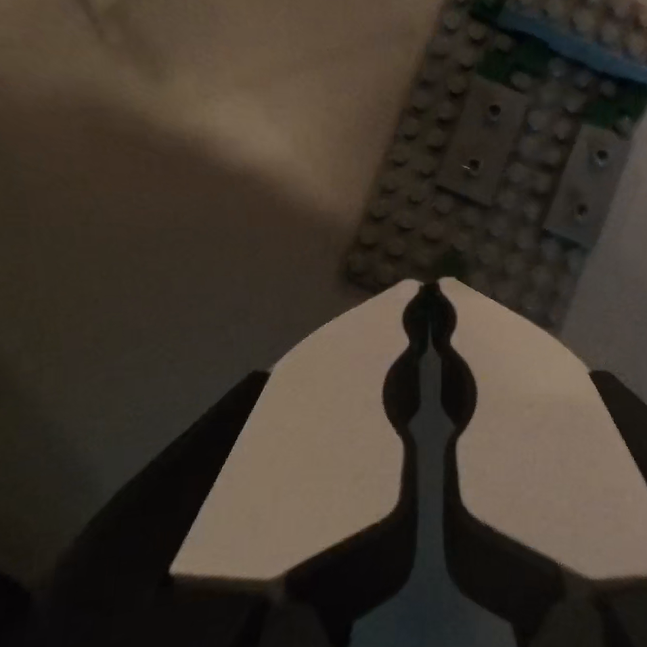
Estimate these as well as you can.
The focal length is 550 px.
110 mm — is the spot at pixel <484, 448> closer than that to the camera? True or false?
True
the depth at the spot at pixel <65, 474>, in millimeters? Tell me briefly.
It's 166 mm away.
Along the viewing direction, how far away is the spot at pixel <501, 415>, in millimeters? Tell me briefly.
It's about 82 mm away.
Roughly how far is the spot at pixel <484, 448> from the spot at pixel <501, 415> in the actual scene, in millimeters? Tell me briefly.
It comes to 8 mm.
Now find how far the spot at pixel <53, 216> is from the spot at pixel <65, 474>. [millimeters] Tell me briefly.
About 70 mm.
Give me the depth of the spot at pixel <402, 362>. [millimeters] Tell me briefly.
97 mm from the camera.
